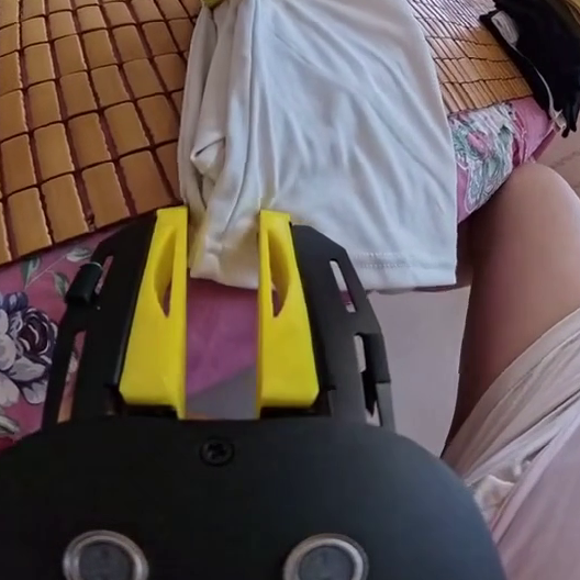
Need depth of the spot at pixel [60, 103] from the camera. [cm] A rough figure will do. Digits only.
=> 15
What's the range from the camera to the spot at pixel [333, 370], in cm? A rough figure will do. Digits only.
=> 8
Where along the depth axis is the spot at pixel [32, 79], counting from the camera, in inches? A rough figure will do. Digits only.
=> 6
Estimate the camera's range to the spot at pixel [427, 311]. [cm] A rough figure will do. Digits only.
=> 112
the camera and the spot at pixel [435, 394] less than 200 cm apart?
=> yep
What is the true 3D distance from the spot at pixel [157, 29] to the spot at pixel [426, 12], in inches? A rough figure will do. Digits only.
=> 19
